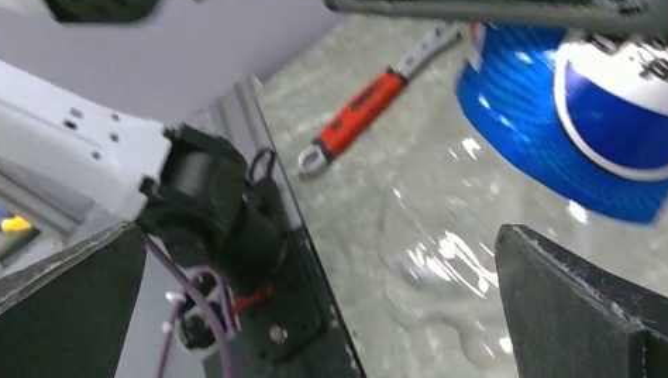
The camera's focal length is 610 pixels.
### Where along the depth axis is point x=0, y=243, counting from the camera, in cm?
87.4 cm.

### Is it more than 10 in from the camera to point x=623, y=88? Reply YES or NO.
NO.

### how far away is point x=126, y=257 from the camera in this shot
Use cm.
14.0 cm.

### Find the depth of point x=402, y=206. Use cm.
50.6 cm.

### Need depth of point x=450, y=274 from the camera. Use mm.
444 mm.

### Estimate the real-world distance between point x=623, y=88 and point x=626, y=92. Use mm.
1 mm.

